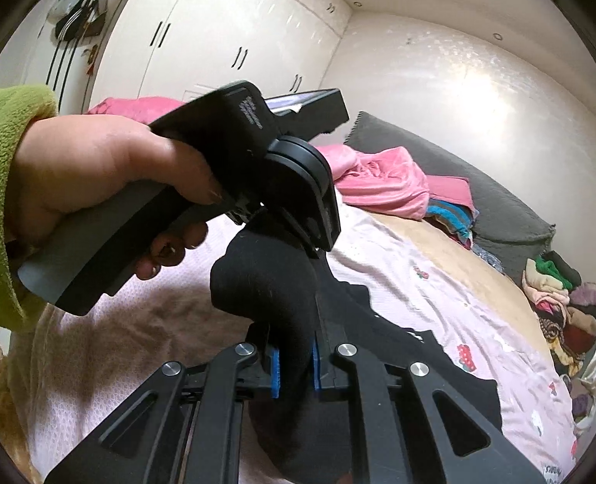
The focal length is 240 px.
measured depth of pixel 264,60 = 69.5in.
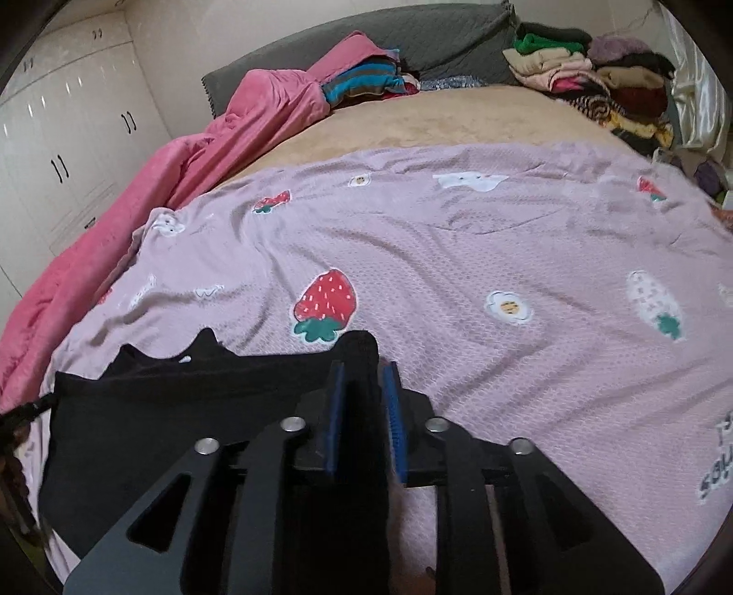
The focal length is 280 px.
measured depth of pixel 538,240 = 8.3in.
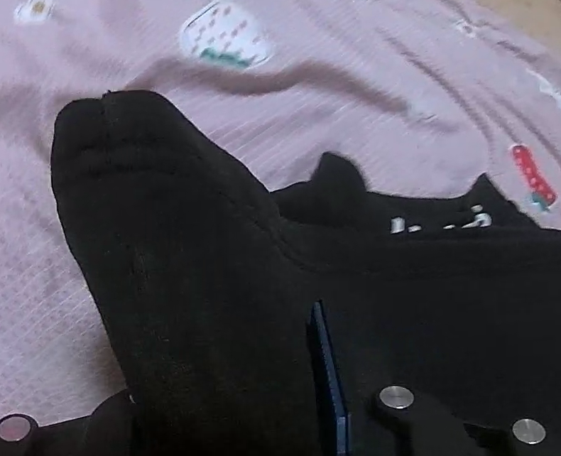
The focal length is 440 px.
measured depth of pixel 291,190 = 8.5in.
